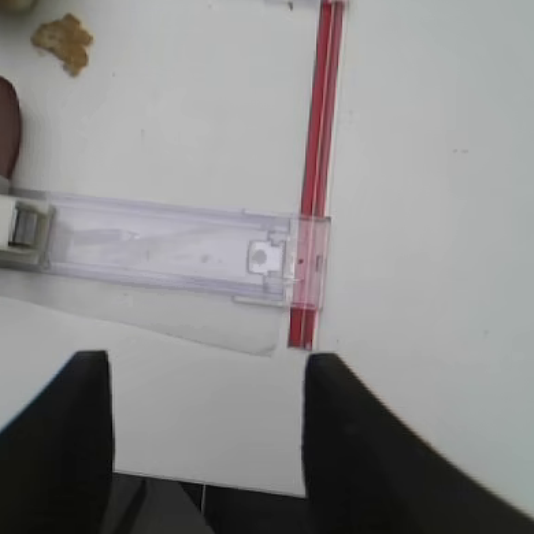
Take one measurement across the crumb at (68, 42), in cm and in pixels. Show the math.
Physical span ≈ 2.4 cm
Edge pixels: (45, 23), (87, 58)
Span in pixels = √((87 − 45)² + (58 − 23)²) = 55 px
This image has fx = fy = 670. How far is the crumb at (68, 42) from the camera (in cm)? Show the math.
Distance = focal length × physical span / span in pixels = 670 × 2.4 / 55 = 29.2 cm
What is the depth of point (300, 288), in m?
0.28
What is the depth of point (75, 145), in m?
0.29
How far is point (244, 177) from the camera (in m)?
0.28
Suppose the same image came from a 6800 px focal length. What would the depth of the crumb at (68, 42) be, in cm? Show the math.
Distance = focal length × physical span / span in pixels = 6800 × 2.4 / 55 = 296.7 cm
